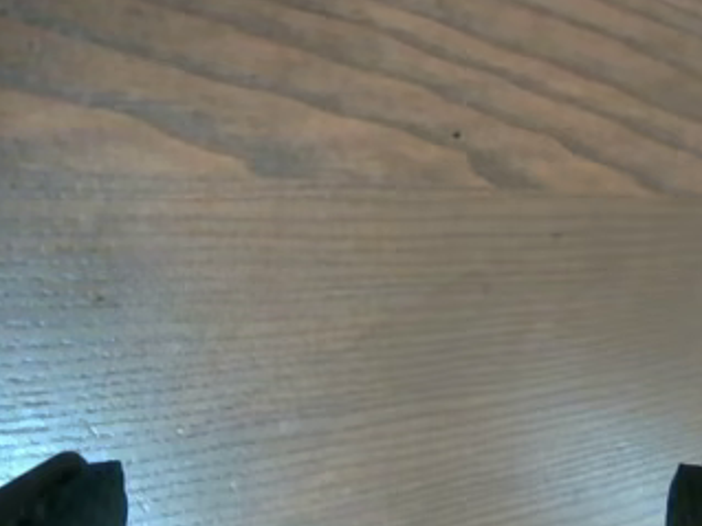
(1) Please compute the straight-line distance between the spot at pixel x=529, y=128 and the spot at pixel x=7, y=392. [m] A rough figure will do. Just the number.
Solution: 0.18
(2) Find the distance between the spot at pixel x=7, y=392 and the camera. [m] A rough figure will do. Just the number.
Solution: 0.18
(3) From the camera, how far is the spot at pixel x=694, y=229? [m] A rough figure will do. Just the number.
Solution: 0.32
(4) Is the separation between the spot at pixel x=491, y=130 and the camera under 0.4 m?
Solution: Yep
